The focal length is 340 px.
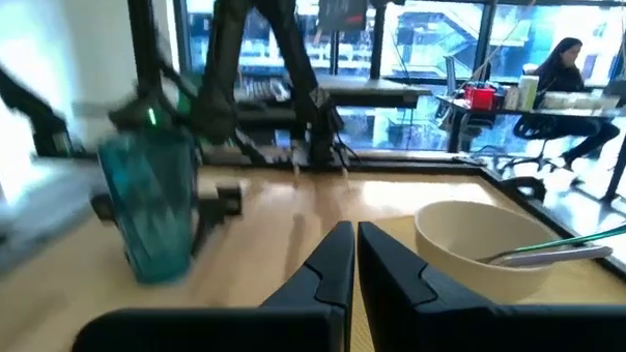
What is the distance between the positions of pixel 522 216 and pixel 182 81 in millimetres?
664

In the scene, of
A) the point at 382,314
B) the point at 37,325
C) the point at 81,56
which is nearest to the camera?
the point at 382,314

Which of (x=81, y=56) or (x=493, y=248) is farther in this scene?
(x=81, y=56)

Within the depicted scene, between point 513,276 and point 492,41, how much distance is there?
12.634 ft

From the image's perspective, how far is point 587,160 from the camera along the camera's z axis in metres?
3.427

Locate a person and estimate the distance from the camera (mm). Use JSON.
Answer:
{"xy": [564, 62], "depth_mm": 3042}

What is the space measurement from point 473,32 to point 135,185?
3.868m

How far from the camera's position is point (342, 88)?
1.208 m

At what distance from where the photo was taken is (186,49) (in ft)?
11.991

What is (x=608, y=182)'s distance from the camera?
315.8cm

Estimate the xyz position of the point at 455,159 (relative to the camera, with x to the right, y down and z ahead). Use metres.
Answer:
(0.364, -0.041, 0.842)

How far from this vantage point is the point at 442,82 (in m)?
3.554

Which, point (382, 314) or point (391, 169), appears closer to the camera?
point (382, 314)

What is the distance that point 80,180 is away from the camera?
0.685 m

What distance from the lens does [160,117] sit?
461 mm

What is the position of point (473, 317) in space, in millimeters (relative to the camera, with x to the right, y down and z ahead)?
(19, 16, 38)

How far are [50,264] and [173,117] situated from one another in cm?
23.5

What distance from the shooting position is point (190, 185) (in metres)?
0.386
